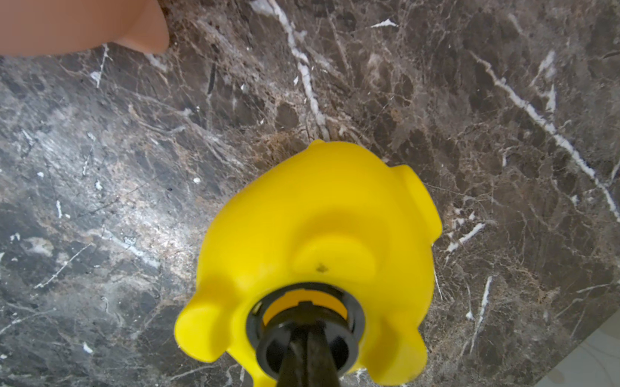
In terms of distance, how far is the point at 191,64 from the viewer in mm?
148

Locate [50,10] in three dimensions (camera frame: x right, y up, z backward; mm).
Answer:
(-81, 53, -78)

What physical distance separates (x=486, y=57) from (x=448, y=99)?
0.038 m

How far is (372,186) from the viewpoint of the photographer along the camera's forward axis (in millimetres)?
95

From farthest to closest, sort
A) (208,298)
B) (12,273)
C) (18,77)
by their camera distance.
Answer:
(12,273) → (18,77) → (208,298)

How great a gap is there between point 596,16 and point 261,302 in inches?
11.96

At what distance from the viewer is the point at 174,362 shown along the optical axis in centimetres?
19.3

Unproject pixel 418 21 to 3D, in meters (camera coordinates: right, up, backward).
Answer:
(0.071, 0.106, -0.169)

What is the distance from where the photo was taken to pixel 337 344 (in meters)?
0.088

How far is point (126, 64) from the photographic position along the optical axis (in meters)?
0.141

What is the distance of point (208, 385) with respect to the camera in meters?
0.205

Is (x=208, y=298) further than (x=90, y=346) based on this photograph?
No

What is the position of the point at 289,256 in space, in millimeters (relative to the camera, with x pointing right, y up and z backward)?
(-7, -19, -82)

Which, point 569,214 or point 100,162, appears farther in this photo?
point 569,214

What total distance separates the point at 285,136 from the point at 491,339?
0.288 metres

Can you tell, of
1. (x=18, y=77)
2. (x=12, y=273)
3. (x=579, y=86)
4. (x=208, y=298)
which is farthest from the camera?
(x=579, y=86)

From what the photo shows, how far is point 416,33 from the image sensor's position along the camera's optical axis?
171mm

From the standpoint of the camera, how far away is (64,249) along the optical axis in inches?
6.21

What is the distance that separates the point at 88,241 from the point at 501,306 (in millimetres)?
357

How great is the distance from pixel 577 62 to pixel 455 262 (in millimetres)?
175

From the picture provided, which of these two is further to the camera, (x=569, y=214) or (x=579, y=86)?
(x=569, y=214)

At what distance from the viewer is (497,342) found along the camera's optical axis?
265mm
